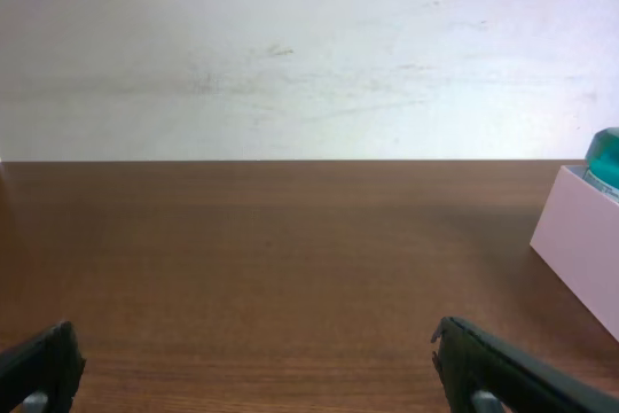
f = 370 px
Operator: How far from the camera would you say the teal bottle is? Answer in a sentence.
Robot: In camera coordinates, the teal bottle has a depth of 12.1 inches.
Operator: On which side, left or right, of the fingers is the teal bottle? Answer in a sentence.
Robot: With the gripper as reference, the teal bottle sits to the right.
